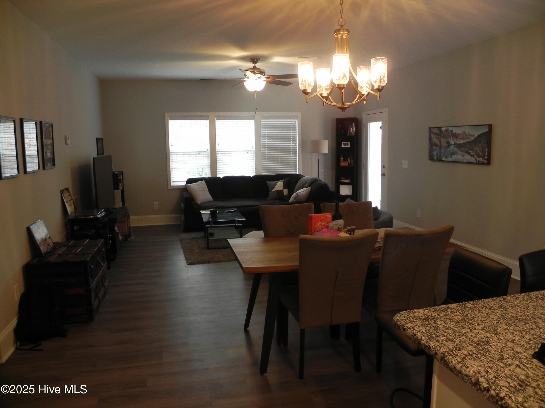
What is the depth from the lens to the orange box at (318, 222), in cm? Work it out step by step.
Opposite edges: (308, 220), (331, 220)
True size across the view ~ 19.2 cm
Apparent size = 331 - 308 = 23 px
Focal length ~ 410 px
Distance = focal length * true size / apparent size = 410 * 19.2 / 23 = 342.3 cm
